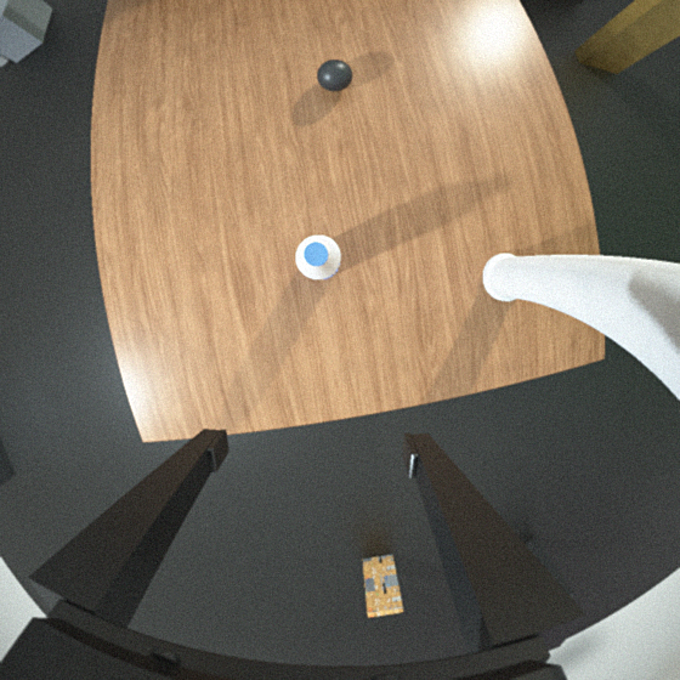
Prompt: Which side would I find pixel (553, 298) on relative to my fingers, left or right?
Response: right

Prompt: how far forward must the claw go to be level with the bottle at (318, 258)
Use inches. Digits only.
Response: 11.7

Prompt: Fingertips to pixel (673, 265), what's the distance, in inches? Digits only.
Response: 9.2

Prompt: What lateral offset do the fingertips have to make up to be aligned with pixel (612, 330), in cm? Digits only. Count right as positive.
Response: +21.5

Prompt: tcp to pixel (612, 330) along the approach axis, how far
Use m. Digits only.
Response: 0.082

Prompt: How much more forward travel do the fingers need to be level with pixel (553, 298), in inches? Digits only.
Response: 9.3

